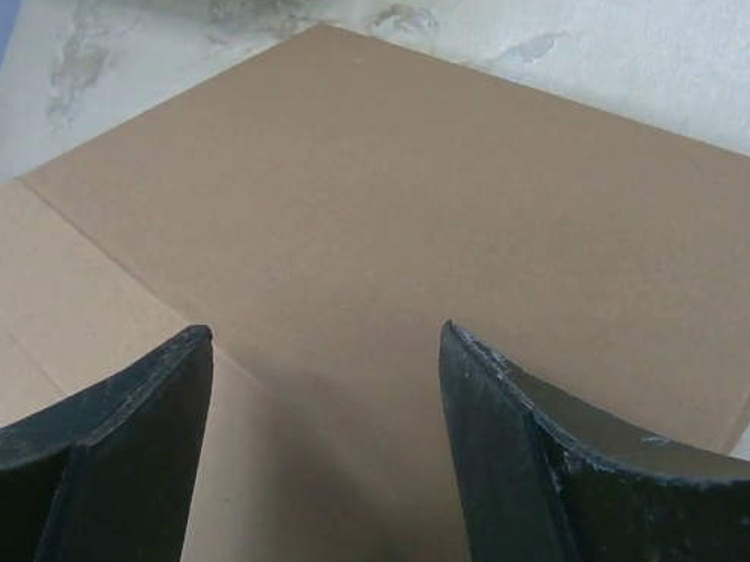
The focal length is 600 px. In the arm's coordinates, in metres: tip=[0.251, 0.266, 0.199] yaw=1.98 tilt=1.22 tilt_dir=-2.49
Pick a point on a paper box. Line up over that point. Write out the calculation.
Paper box: at (354, 192)
Spot straight below the gripper: (366, 347)
Gap right in the picture ≈ -0.021 m
Gap up in the picture ≈ 0.062 m
Picture right, in the arm's axes = (cos(yaw), sin(yaw)) = (cos(1.98), sin(1.98)) = (-0.398, 0.917)
Picture up, in the arm's axes = (-sin(yaw), cos(yaw)) = (-0.917, -0.398)
Move = gap right * picture right + gap up * picture up = -0.021 * (-0.398, 0.917) + 0.062 * (-0.917, -0.398) = (-0.048, -0.044) m
New position = tip + move = (0.251, 0.266) + (-0.048, -0.044) = (0.203, 0.222) m
Length of the move = sqrt((-0.048)^2 + (-0.044)^2) = 0.065 m
Lined up already (within 0.02 m)? 0.065 >= 0.02, so no
